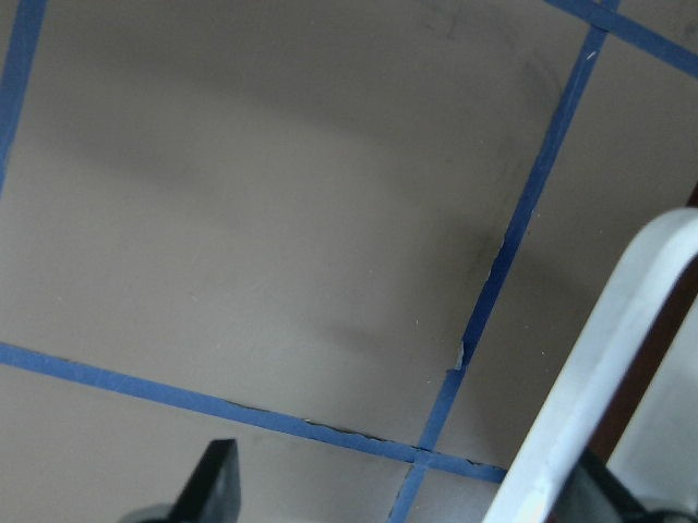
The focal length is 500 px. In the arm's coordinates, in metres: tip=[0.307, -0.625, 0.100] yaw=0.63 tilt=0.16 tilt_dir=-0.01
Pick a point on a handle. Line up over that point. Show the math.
Handle: pixel (611, 339)
Spot straight below the gripper: (349, 339)
Error right in the picture ≈ 0.044 m
Error up in the picture ≈ 0.047 m
Picture right, in the arm's axes = (cos(yaw), sin(yaw)) = (cos(0.63), sin(0.63)) = (0.808, 0.589)
Picture up, in the arm's axes = (-sin(yaw), cos(yaw)) = (-0.589, 0.808)
Move = error right × picture right + error up × picture up = 0.044 × (0.808, 0.589) + 0.047 × (-0.589, 0.808) = (0.008, 0.064) m
Target = tip + move = (0.307, -0.625) + (0.008, 0.064) = (0.315, -0.561) m
Length of the move = √(0.008² + 0.064²) = 0.064 m
Lined up to begin with (within 0.02 m)? 0.064 ≥ 0.02, so no
